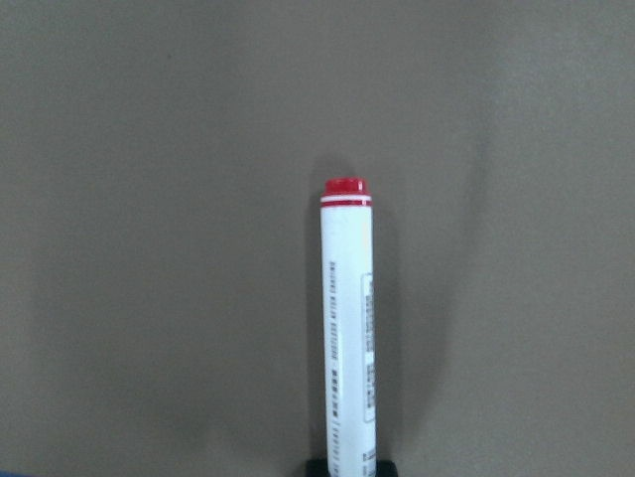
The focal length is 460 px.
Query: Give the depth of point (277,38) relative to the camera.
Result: About 15.2 cm
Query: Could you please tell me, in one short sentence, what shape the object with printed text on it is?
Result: It is a long, thin cylinder.
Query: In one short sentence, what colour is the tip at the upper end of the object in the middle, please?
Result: The tip at the upper end is red.
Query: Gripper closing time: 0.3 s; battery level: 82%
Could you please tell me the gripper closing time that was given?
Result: 0.3 s
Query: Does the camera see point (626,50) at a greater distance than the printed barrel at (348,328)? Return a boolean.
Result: True
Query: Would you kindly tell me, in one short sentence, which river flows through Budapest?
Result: The Danube flows through Budapest.
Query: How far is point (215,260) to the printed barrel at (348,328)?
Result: About 5.0 cm
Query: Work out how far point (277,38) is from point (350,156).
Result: About 4.6 cm
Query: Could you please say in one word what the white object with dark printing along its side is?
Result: Marker
